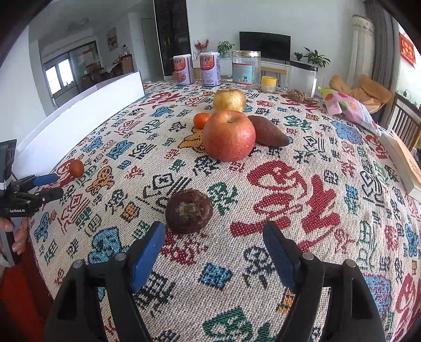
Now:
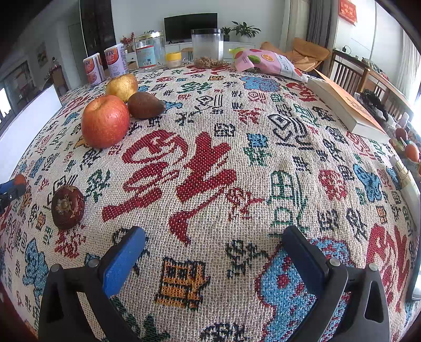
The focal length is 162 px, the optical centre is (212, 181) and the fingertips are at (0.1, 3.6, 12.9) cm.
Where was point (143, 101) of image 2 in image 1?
[269, 129]
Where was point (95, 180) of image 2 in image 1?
[219, 192]
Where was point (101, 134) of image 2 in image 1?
[232, 149]
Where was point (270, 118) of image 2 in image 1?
[361, 174]
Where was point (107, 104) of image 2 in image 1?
[243, 123]
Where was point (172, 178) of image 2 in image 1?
[298, 211]
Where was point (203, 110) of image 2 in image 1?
[314, 153]
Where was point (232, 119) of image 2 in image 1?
[337, 169]
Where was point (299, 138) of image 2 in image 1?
[377, 196]
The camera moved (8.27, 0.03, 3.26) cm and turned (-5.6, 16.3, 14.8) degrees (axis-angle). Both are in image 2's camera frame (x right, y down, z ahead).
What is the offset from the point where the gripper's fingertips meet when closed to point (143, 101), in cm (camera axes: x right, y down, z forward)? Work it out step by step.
Match in image 1: (269, 129)
Lens distortion: too large to triangulate
Depth ≈ 17.4 cm
Right of the camera ≈ -8.8 cm
Down from the camera ≈ -10.1 cm
From the fingertips = (right, down, depth) − fingertips = (-8.8, -10.1, 17.4) − (0.1, 3.6, 12.9) = (-8.9, -13.7, 4.5) cm
Would the fingertips close on that exact spot? no
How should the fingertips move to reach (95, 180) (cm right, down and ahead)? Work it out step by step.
Match in image 1: (219, 192)
Lens distortion: too large to triangulate
Depth ≈ 14.0 cm
Right of the camera ≈ -12.5 cm
Down from the camera ≈ -0.1 cm
From the fingertips = (right, down, depth) − fingertips = (-12.5, -0.1, 14.0) − (0.1, 3.6, 12.9) = (-12.6, -3.7, 1.1) cm
Would the fingertips close on that exact spot? no
